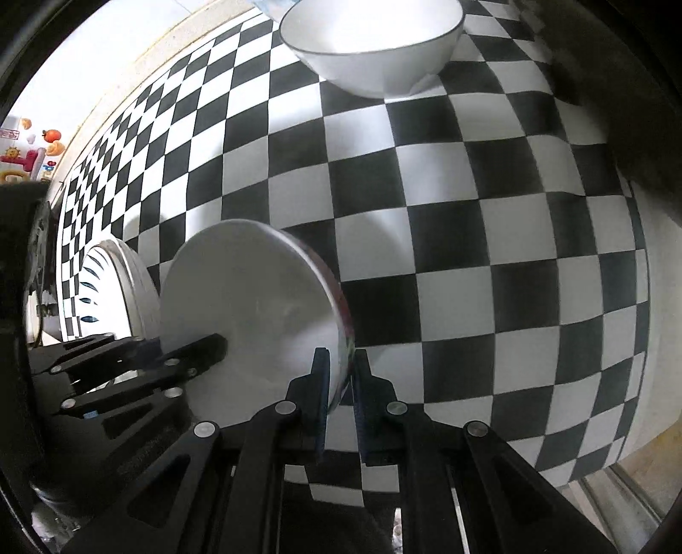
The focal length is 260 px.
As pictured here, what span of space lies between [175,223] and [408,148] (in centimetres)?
20.2

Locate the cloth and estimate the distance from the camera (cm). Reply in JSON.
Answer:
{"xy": [469, 213], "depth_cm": 13.5}

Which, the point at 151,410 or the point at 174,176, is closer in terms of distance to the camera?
the point at 151,410

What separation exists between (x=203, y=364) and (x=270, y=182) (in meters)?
0.128

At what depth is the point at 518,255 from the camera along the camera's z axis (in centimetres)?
12.7

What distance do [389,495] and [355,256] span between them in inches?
7.00

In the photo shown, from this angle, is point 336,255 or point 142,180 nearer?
point 336,255

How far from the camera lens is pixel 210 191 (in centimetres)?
18.7

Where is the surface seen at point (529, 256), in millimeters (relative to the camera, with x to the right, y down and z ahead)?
(111, -20, 125)

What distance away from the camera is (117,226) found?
0.238m

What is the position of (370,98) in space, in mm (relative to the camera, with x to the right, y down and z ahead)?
(21, -133, 147)

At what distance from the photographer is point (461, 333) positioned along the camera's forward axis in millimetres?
138

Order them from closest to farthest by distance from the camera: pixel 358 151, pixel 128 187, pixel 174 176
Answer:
pixel 358 151 → pixel 174 176 → pixel 128 187

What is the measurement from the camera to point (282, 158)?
0.167 m

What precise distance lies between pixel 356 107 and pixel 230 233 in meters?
0.121

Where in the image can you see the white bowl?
[247,298]

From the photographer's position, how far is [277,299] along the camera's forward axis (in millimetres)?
155

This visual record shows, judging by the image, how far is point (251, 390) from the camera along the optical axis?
152mm

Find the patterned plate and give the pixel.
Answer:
(107, 290)

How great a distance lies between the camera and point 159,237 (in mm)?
208
